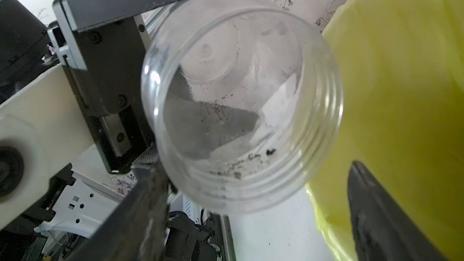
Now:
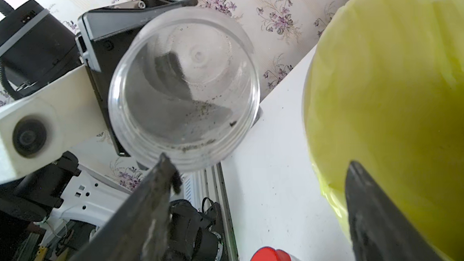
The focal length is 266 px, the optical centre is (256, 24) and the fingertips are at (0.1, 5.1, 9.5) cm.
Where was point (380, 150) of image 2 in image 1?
[386, 165]
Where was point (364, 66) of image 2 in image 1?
[367, 71]
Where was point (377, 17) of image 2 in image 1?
[381, 16]
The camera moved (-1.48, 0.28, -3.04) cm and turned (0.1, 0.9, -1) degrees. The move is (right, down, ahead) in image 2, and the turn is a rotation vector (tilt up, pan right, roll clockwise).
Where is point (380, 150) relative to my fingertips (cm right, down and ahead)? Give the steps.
In image 1: (386, 165)
Lens distortion: small
With the camera's turn undone = (386, 165) rotated by (-0.1, -0.9, 1) degrees = (379, 167)
Shift in y = 167 − 150 = 17 px
Pixels from centre = 167 − 24 = 143 px
Depth = (focal length × move down − pixels from centre × move ahead) / shift = (266 × 0.28 − 143 × (-3.04)) / 17 = (74.48 − (-434.72)) / 17 = 509.2 / 17 = 30.0 cm
Right of the camera ≈ 14.0 cm
Down from the camera ≈ 13.3 cm
Offset = (right, down, depth) − fingertips = (14.0, 13.3, 30.0) − (0.1, 5.1, 9.5) = (13.9, 8.2, 20.5) cm
Between the fingers? no
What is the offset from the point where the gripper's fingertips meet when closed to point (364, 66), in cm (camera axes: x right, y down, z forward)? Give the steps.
In image 1: (367, 71)
Lens distortion: small
With the camera's turn undone = (367, 71) rotated by (-0.1, -0.9, 1) degrees = (361, 73)
Shift in y = 73 − 66 = 7 px, too small to triangulate
Depth by eye ≈ 31.2 cm
Right of the camera ≈ 12.6 cm
Down from the camera ≈ 4.6 cm
Offset = (right, down, depth) − fingertips = (12.6, 4.6, 31.2) − (0.1, 5.1, 9.5) = (12.5, -0.5, 21.7) cm
Between the fingers? no
